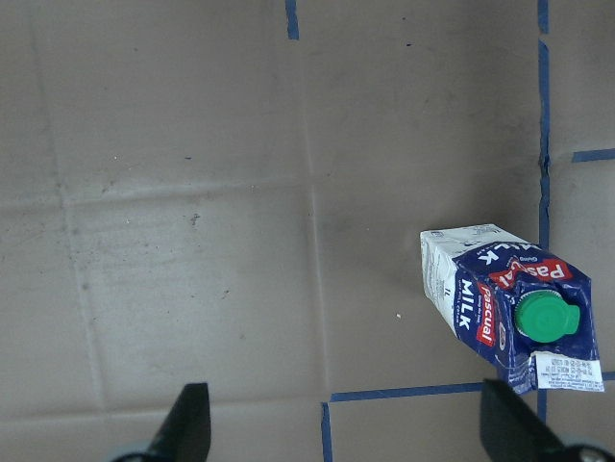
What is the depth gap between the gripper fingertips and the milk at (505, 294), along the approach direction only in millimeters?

Along where the gripper points, the separation between its tips and the milk at (505, 294) is 119 mm.

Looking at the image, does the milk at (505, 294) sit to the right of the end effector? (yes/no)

Yes

